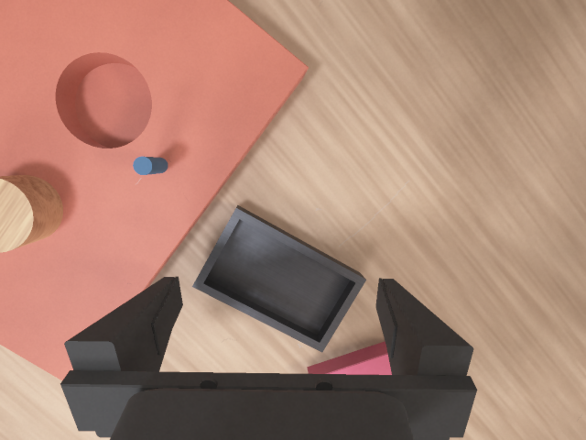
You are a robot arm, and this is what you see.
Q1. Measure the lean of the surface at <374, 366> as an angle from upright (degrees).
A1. 90 deg.

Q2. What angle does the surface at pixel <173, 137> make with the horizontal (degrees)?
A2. 0 deg.

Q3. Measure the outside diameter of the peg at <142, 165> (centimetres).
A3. 0.7 centimetres.

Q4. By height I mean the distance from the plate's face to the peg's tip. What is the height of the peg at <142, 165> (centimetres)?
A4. 2.7 centimetres.

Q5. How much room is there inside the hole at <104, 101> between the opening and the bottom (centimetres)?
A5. 1.8 centimetres.

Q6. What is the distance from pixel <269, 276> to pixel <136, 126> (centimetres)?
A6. 10.4 centimetres.

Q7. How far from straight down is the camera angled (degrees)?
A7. 10 deg.

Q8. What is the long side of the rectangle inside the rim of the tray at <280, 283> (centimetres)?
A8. 7.1 centimetres.

